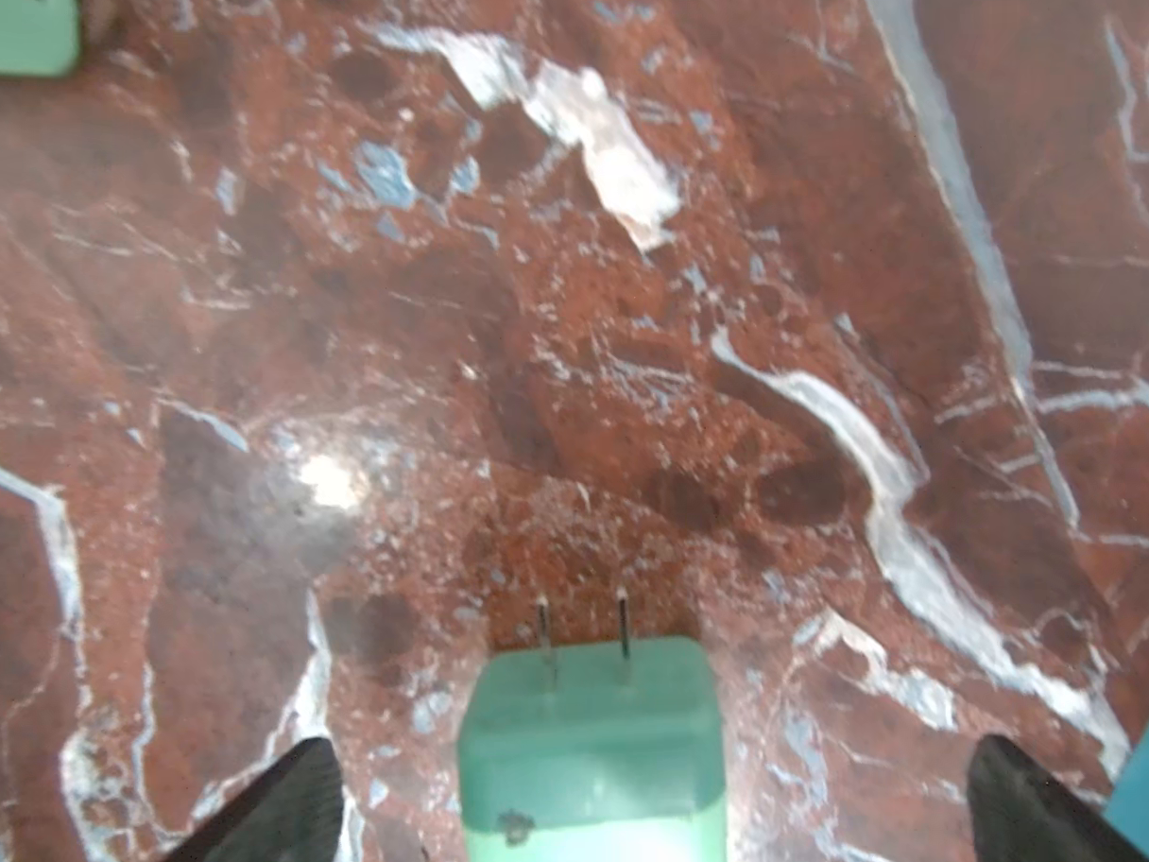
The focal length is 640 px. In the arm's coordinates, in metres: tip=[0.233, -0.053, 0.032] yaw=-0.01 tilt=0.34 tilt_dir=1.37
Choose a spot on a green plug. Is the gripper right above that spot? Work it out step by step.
Green plug: pixel (594, 815)
Spot straight below the gripper: (646, 757)
Offset right in the image ~ -0.008 m
Offset up in the image ~ -0.009 m
Image right, in the arm's axes = (cos(yaw), sin(yaw)) = (cos(-0.01), sin(-0.01)) = (1.000, -0.010)
Image up, in the arm's axes = (-sin(yaw), cos(yaw)) = (0.010, 1.000)
Move = offset right * image right + offset up * image up = -0.008 * (1.000, -0.010) + (-0.009) * (0.010, 1.000) = (-0.008, -0.009) m
Target = tip + move = (0.233, -0.053) + (-0.008, -0.009) = (0.225, -0.062) m
Distance to move = sqrt((-0.008)**2 + (-0.009)**2) = 0.012 m
Lined up (within 0.02 m)? 0.012 < 0.02, so yes
